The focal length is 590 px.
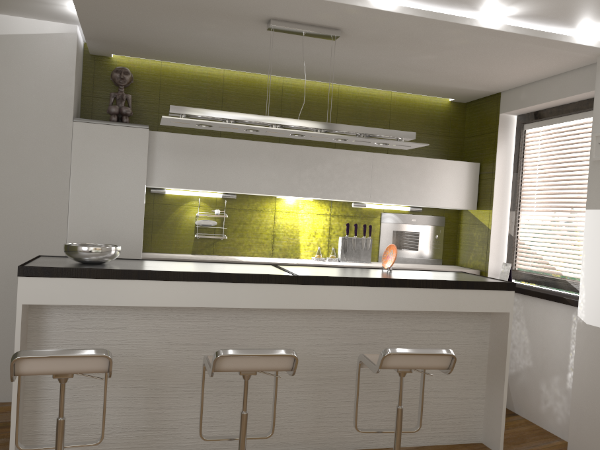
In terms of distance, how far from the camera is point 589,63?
160 inches

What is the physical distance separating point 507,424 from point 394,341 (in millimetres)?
1357

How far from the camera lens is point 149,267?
133 inches

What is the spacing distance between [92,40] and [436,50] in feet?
8.17

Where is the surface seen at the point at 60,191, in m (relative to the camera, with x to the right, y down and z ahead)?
(-1.74, -0.24, 4.30)

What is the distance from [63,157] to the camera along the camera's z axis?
429cm

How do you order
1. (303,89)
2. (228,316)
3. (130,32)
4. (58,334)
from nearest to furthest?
(58,334), (228,316), (130,32), (303,89)

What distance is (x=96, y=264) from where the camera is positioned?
3.34 metres

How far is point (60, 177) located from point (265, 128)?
5.71ft

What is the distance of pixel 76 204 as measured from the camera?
433 centimetres

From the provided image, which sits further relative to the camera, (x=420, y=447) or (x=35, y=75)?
(x=35, y=75)

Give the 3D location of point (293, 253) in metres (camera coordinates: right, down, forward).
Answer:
(-0.06, 0.26, 5.26)

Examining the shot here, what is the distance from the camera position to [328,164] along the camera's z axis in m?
4.97

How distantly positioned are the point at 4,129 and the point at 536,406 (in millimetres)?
4418

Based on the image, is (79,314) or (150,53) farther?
(150,53)

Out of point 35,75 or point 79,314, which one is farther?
point 35,75

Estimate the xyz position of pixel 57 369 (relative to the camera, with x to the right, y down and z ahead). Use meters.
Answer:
(-1.04, 0.61, 2.51)

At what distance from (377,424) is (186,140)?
2565 mm

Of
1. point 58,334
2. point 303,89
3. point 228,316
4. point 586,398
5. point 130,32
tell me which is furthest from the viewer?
point 303,89

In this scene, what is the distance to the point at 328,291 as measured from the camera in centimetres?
345

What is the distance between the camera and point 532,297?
457 centimetres

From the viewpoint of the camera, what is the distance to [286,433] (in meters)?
3.62

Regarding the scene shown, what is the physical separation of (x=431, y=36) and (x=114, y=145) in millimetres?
2388
